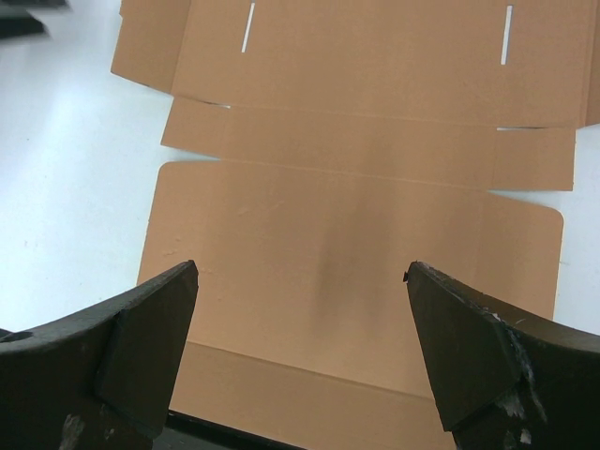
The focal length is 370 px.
Depth to the surface at (509, 320), please.
A: 14.9 cm
B: 8.5 cm
Answer: B: 8.5 cm
Depth to the flat paper box at (356, 234), please.
A: 33.6 cm
B: 18.3 cm
Answer: A: 33.6 cm
Depth to the surface at (329, 112), please.
A: 18.6 cm
B: 35.7 cm
C: 9.7 cm
Answer: B: 35.7 cm
Depth to the surface at (35, 105), please.
A: 43.3 cm
B: 81.2 cm
Answer: A: 43.3 cm
Depth to the surface at (361, 40), please.
A: 68.8 cm
B: 36.0 cm
C: 131.7 cm
Answer: B: 36.0 cm
Depth to the surface at (443, 144), please.
A: 21.9 cm
B: 33.1 cm
Answer: B: 33.1 cm
what is distance of the surface at (494, 186) to the camera
A: 66.7 cm
B: 31.6 cm
Answer: B: 31.6 cm
